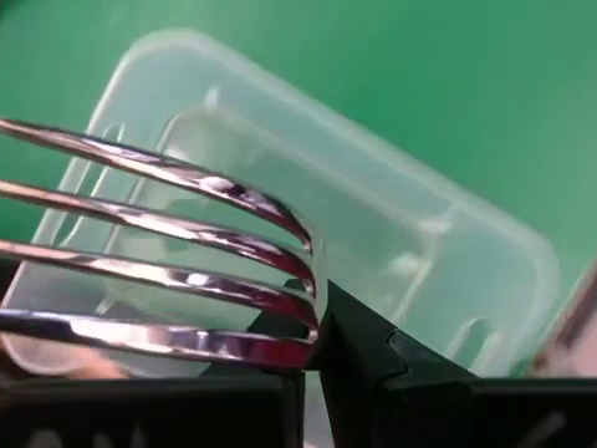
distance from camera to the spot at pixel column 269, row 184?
23.5cm
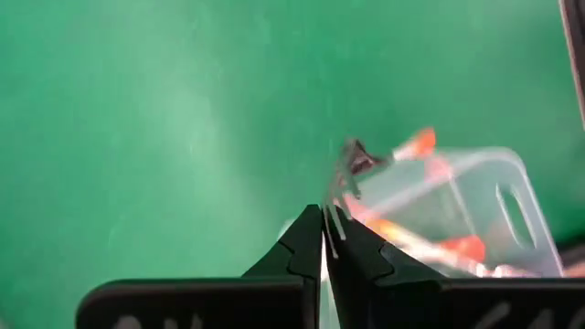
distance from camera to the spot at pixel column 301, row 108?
25.6cm
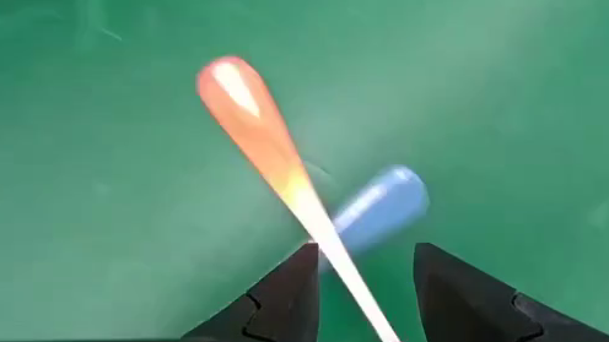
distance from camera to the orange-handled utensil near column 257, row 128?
14.2cm
